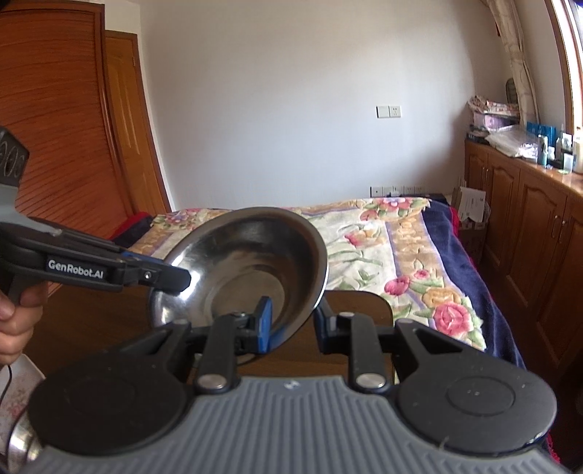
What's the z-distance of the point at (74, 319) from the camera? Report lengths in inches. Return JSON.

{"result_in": 13.7}

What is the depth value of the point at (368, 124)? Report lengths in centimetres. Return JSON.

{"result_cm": 176.1}

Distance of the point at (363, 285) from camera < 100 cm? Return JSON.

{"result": true}

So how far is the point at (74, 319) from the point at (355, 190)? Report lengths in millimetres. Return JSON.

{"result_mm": 1946}

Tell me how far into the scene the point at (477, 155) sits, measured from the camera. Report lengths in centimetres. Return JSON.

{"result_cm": 145.8}

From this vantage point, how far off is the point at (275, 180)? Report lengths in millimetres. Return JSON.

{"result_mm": 2107}

